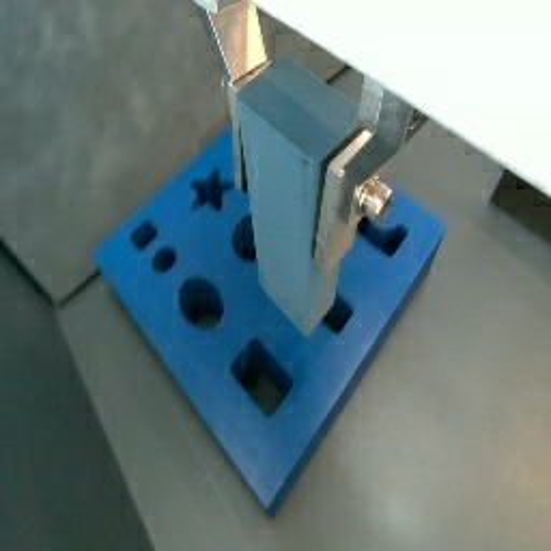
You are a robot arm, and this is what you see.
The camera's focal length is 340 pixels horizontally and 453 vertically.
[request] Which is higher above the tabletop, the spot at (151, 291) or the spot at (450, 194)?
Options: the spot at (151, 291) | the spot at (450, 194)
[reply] the spot at (151, 291)
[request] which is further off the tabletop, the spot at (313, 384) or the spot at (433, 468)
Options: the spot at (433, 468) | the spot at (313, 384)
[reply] the spot at (313, 384)
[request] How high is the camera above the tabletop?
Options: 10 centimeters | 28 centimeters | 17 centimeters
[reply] 28 centimeters
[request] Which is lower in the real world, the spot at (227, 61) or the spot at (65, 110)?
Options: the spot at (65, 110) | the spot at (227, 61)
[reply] the spot at (65, 110)
